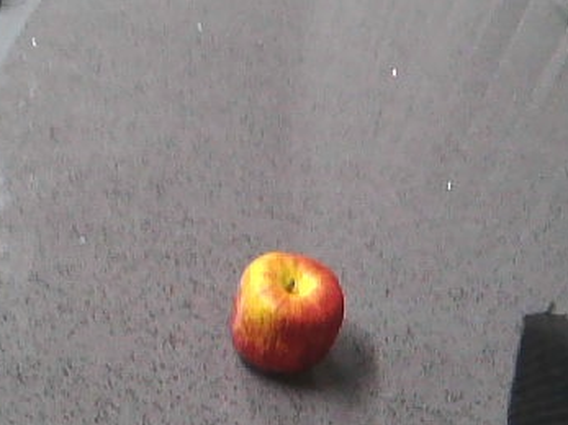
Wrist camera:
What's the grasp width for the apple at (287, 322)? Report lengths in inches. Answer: 2.7 inches
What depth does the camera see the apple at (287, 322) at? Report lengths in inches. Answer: 19.1 inches
